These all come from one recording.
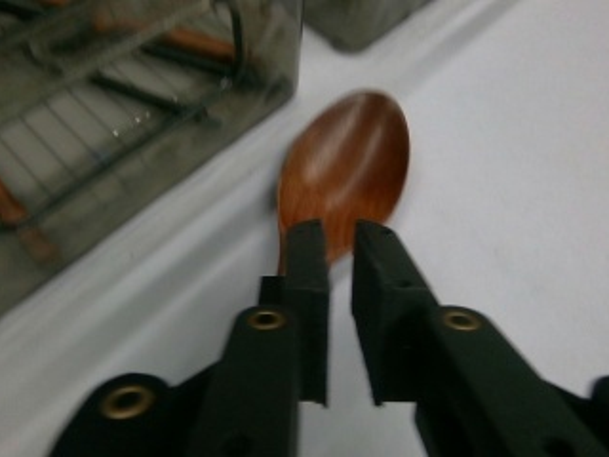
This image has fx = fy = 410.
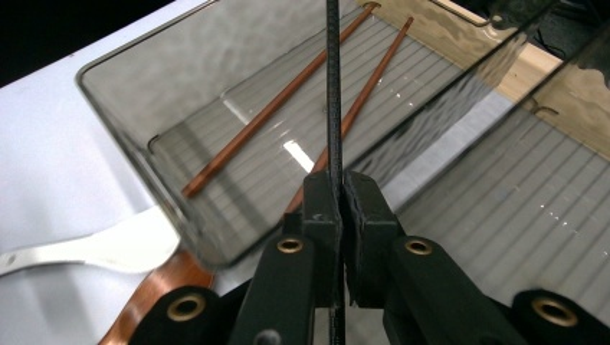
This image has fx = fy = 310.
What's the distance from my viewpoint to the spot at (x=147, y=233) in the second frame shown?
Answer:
7.8 inches from the camera.
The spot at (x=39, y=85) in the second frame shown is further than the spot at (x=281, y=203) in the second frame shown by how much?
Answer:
Looks like 2.9 inches.
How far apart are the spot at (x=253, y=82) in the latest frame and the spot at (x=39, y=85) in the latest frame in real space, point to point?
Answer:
8.0 inches or so.
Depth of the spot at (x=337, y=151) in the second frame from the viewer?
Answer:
It's about 4.2 inches away.
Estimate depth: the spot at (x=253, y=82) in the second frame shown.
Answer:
The spot at (x=253, y=82) in the second frame shown sits about 10.6 inches away.
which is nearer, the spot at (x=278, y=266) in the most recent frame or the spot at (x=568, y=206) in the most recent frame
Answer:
The closer one is the spot at (x=278, y=266) in the most recent frame.
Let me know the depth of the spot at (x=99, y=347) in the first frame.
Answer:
Its depth is about 4.9 inches.
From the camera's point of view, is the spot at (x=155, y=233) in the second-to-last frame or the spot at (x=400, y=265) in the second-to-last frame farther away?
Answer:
The spot at (x=155, y=233) in the second-to-last frame.
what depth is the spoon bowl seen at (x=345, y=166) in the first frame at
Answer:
Roughly 5.7 inches.
